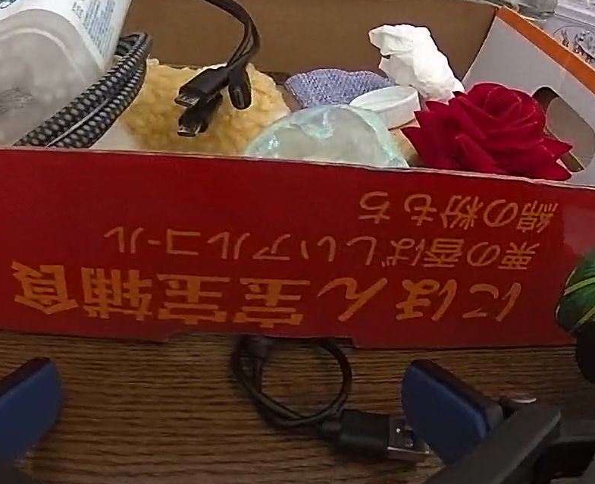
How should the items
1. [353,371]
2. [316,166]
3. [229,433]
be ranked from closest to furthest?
[316,166] < [229,433] < [353,371]

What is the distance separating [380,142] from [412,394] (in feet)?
0.236

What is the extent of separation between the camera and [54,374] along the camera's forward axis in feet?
0.424

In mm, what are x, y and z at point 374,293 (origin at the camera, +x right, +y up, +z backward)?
(22, -15, -161)

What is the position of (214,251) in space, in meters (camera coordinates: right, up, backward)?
(-0.021, -0.002, -0.144)

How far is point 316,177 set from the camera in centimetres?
13.2

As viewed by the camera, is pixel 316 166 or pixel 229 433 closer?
pixel 316 166

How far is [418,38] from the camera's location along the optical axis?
0.225m

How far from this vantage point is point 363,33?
0.335 m

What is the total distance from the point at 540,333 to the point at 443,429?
85 mm

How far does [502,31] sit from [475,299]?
22.9cm

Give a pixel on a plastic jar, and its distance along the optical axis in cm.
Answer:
(26,30), 13.1 cm

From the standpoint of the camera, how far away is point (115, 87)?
0.492ft

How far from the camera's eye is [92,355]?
162 mm

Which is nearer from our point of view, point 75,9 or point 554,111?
point 75,9

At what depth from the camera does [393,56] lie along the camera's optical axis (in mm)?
224

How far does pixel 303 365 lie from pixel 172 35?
0.767 ft

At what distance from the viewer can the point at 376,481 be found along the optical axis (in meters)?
0.144

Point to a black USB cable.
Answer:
(314, 402)

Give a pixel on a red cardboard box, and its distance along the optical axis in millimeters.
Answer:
[163, 250], 143 millimeters
